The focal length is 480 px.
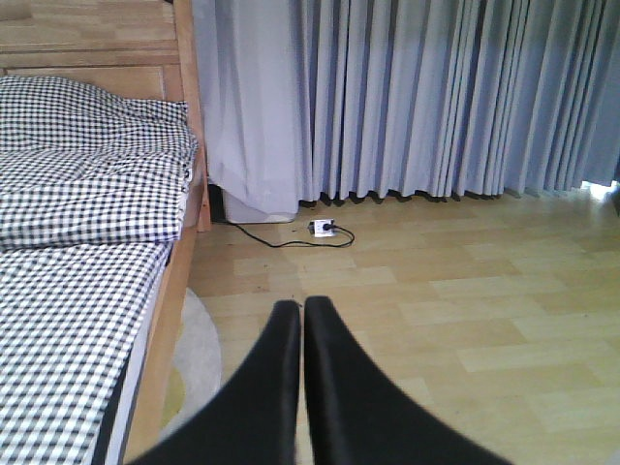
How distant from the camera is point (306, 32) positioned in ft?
6.80

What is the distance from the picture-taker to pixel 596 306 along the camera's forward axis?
5.612ft

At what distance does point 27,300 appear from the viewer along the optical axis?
0.90 m

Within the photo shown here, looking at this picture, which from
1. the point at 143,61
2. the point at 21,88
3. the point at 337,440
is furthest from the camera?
the point at 143,61

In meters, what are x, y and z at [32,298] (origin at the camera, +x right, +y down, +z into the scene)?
(-0.502, 0.162, 0.905)

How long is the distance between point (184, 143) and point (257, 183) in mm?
505

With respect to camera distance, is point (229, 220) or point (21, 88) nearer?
point (21, 88)

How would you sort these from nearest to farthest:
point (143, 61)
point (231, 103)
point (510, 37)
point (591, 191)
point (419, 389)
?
point (419, 389)
point (143, 61)
point (231, 103)
point (510, 37)
point (591, 191)

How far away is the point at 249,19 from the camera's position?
195.2 cm

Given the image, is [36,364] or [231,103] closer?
[36,364]

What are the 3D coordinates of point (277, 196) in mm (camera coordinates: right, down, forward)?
(-107, -74, 2203)

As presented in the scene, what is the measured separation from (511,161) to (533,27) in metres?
0.65

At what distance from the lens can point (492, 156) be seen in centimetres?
243.2

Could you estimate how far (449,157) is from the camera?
2414mm

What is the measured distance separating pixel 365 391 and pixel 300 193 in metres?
2.33

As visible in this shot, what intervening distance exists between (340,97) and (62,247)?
4.842ft

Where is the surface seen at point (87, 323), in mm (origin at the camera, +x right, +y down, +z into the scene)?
(-372, 194, 845)

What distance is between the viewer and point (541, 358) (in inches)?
57.81

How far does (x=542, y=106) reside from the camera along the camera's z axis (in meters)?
2.37

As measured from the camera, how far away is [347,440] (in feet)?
0.21

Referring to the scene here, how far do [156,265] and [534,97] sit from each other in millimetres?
2040

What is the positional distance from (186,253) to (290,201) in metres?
0.86

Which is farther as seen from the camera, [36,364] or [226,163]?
[226,163]
